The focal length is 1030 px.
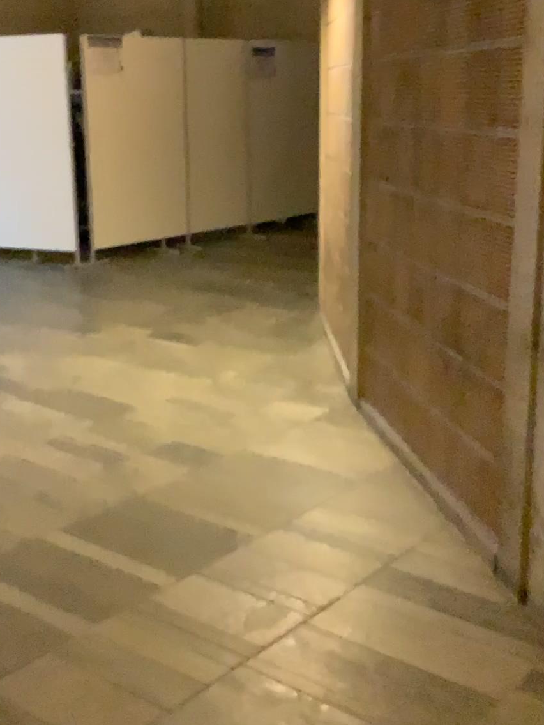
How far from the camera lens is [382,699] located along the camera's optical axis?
257 cm

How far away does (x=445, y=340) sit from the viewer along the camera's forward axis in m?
3.69

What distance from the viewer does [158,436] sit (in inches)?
173

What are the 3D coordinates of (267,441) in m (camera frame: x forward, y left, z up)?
(4.37, 0.02, -0.33)

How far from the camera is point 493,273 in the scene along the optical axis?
10.5 ft

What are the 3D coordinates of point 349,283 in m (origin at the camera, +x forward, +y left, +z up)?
(4.98, -0.37, 0.38)

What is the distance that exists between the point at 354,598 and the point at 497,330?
914mm

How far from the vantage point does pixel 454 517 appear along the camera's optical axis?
362 cm

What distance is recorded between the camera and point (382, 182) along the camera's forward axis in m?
4.39

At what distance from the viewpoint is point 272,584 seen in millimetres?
3143

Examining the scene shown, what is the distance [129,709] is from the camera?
2.51 meters

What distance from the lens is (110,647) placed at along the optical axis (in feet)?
9.14

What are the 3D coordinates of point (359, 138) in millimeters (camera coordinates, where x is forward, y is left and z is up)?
(4752, -401, 1031)

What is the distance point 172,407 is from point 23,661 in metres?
2.13
